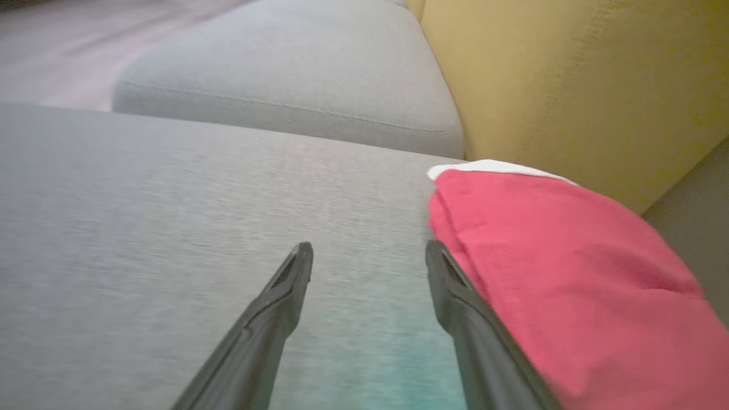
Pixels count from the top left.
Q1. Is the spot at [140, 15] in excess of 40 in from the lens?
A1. Yes.

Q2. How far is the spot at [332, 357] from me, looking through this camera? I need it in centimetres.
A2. 12.5 cm.

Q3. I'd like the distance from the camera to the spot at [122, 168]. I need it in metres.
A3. 0.199 m.

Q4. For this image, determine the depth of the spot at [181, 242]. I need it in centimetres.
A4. 15.7 cm.

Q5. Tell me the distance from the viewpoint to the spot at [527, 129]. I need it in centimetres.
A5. 40.8 cm.

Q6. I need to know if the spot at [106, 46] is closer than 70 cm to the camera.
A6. No.

